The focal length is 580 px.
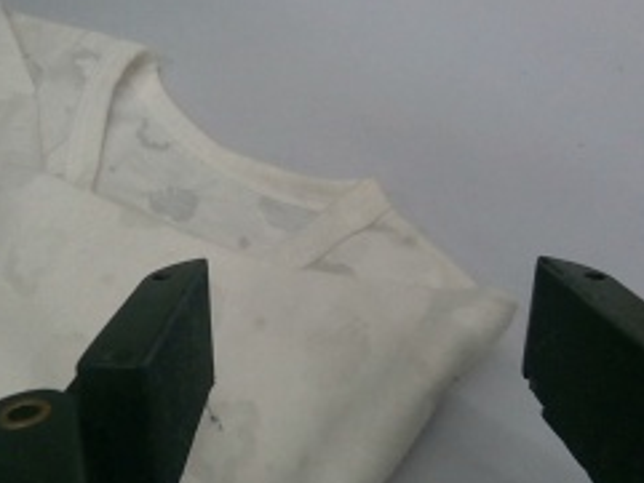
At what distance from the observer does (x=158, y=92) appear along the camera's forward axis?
207 millimetres

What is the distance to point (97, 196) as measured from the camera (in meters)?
0.180

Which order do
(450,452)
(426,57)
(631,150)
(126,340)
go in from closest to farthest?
(126,340) < (450,452) < (631,150) < (426,57)

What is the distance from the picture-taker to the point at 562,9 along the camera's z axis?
0.713 ft

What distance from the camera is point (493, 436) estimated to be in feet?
0.422

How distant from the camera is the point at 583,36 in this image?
0.207 m

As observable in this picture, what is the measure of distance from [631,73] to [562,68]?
0.073ft

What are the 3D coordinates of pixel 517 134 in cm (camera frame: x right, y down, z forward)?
(6.1, -3.3, 18.4)

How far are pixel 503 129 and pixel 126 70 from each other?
0.131 metres

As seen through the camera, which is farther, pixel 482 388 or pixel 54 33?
pixel 54 33

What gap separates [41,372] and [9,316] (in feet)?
0.075

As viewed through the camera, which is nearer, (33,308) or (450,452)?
(450,452)

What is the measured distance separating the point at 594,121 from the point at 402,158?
62 millimetres

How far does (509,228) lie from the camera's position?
16.4cm

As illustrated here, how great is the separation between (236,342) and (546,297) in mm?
80

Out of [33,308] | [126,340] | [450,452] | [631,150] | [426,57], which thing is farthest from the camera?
[426,57]

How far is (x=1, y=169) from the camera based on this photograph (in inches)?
7.21

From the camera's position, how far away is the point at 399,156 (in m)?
0.182

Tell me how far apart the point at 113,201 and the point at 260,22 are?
9.7cm

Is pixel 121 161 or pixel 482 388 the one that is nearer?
pixel 482 388

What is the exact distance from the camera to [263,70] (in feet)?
0.694

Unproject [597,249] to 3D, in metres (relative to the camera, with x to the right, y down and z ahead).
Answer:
(0.074, 0.002, 0.157)

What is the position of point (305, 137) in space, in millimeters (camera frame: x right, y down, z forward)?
(-5, -34, 191)
